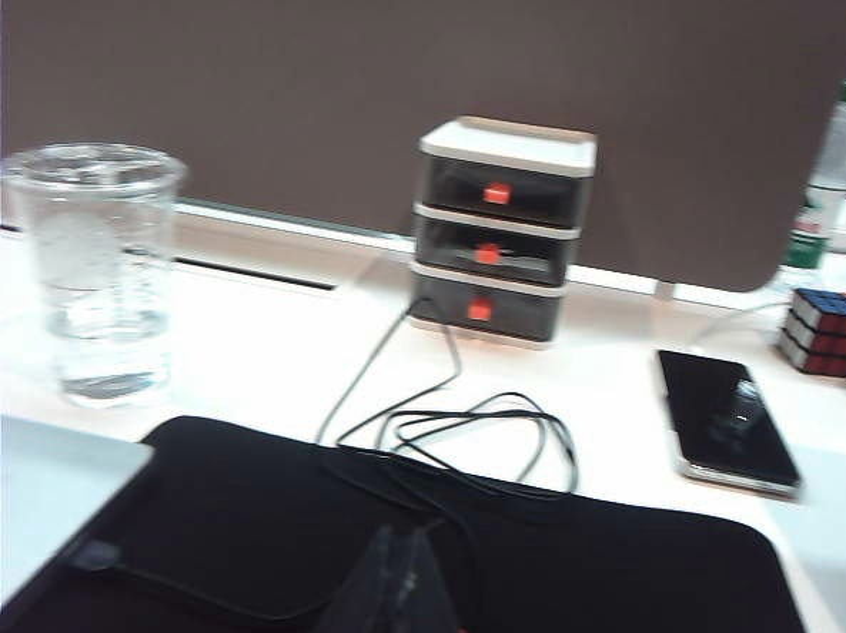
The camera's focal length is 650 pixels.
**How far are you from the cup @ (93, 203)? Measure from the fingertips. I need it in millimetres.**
320

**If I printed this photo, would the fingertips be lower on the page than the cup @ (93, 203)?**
yes

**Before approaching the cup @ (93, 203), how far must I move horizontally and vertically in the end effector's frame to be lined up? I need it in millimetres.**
190 left, 51 down

